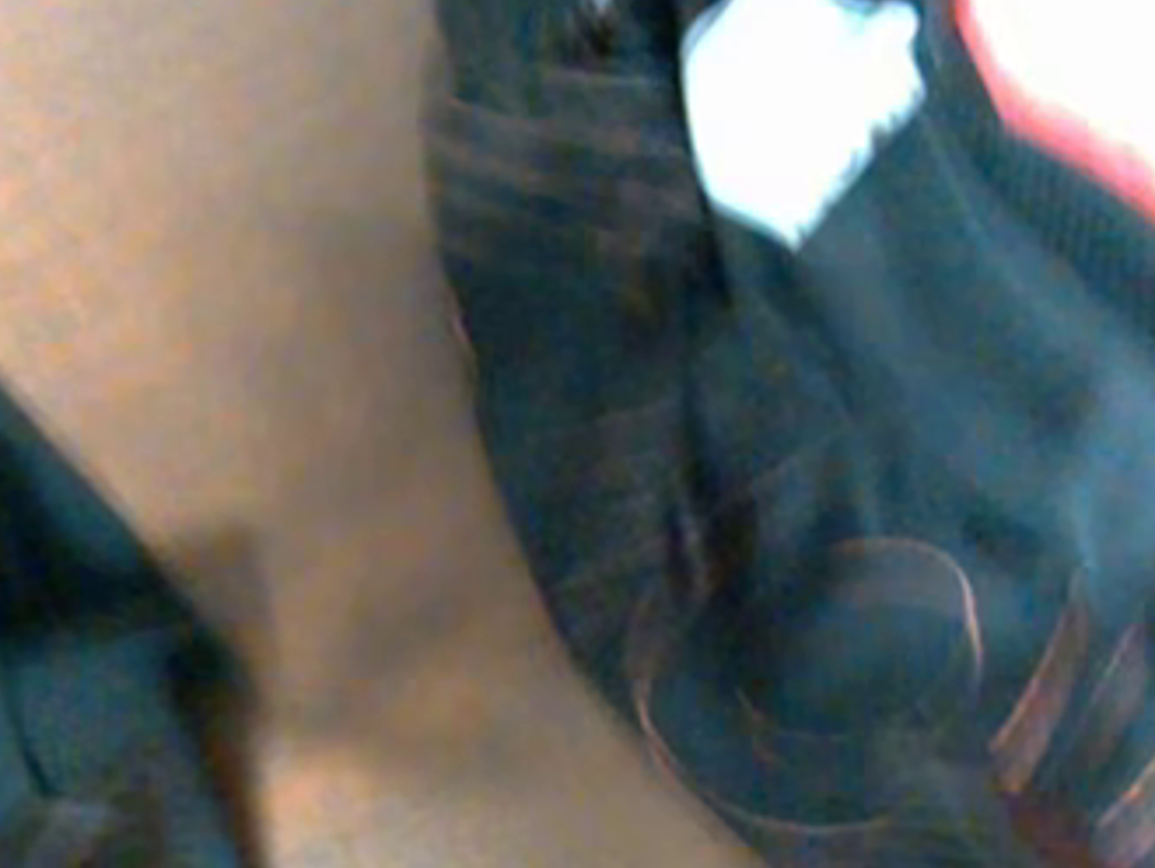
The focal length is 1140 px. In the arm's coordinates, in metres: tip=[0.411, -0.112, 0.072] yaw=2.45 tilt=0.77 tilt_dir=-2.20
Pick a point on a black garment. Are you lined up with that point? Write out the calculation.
Black garment: at (992, 554)
Where the gripper would land if lowered straight down: (548, 819)
Gap right in the image ≈ 0.059 m
Gap up in the image ≈ 0.033 m
Image right, in the arm's axes = (cos(yaw), sin(yaw)) = (cos(2.45), sin(2.45)) = (-0.770, 0.638)
Image up, in the arm's axes = (-sin(yaw), cos(yaw)) = (-0.638, -0.770)
Move = gap right × image right + gap up × image up = 0.059 × (-0.770, 0.638) + 0.033 × (-0.638, -0.770) = (-0.066, 0.012) m
Target = tip + move = (0.411, -0.112) + (-0.066, 0.012) = (0.345, -0.100) m
Length of the move = √((-0.066)² + 0.012²) = 0.067 m
Lined up (within 0.02 m)? 0.067 ≥ 0.02, so no
